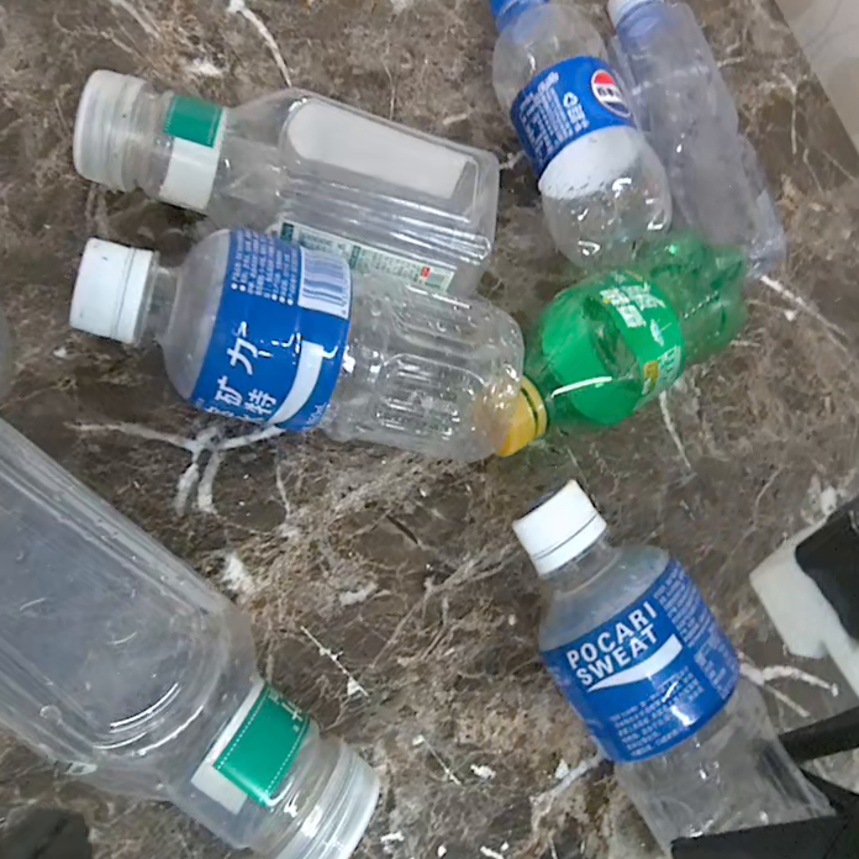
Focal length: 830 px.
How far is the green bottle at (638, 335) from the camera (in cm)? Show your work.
Physical span ≈ 5.5 cm
Edges: (606, 272), (665, 388)
Apparent span = √((665 − 606)² + (388 − 272)²) = 130 px
Distance = focal length × physical span / apparent span = 830 × 5.5 / 130 = 35.1 cm
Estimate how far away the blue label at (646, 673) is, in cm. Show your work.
Physical span ≈ 5.8 cm
Edges: (582, 719), (717, 623)
Apparent span = √((717 − 582)² + (719 − 623)²) = 166 px
Distance = focal length × physical span / apparent span = 830 × 5.8 / 166 = 29.0 cm
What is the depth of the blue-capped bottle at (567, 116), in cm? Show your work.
Physical span ≈ 5.5 cm
Edges: (517, 136), (622, 96)
Apparent span = √((622 − 517)² + (136 − 96)²) = 112 px
Distance = focal length × physical span / apparent span = 830 × 5.5 / 112 = 40.8 cm
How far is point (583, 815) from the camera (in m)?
0.333
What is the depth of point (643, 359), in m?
0.360
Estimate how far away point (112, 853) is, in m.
0.259
